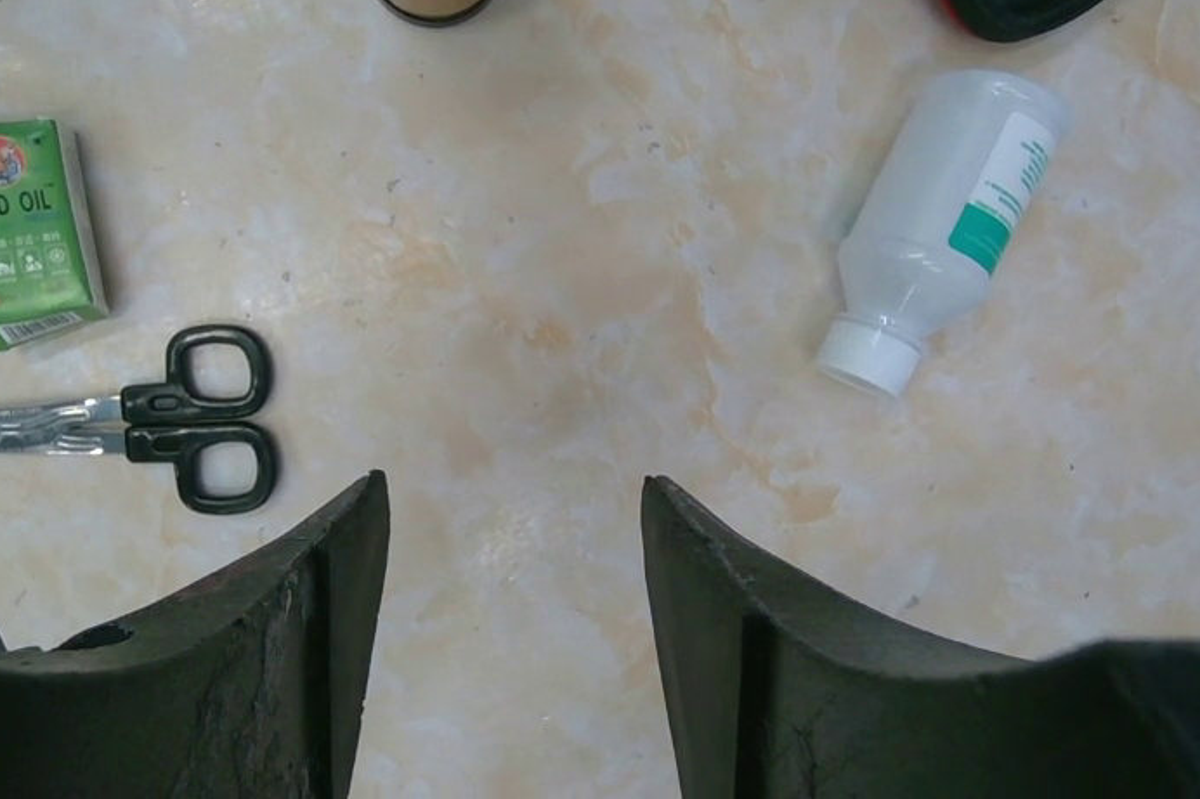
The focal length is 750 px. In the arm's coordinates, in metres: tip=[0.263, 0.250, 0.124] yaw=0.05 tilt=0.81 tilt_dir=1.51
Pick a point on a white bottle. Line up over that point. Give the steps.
White bottle: at (985, 127)
Spot straight below the gripper: (482, 428)
Gap right in the image ≈ 0.146 m
Gap up in the image ≈ 0.095 m
Image right, in the arm's axes = (cos(yaw), sin(yaw)) = (cos(0.05), sin(0.05)) = (0.999, 0.050)
Image up, in the arm's axes = (-sin(yaw), cos(yaw)) = (-0.050, 0.999)
Move = gap right × image right + gap up × image up = 0.146 × (0.999, 0.050) + 0.095 × (-0.050, 0.999) = (0.141, 0.102) m
Target = tip + move = (0.263, 0.250) + (0.141, 0.102) = (0.404, 0.352) m
Length of the move = √(0.141² + 0.102²) = 0.174 m
Lined up to begin with (within 0.02 m)? 0.174 ≥ 0.02, so no
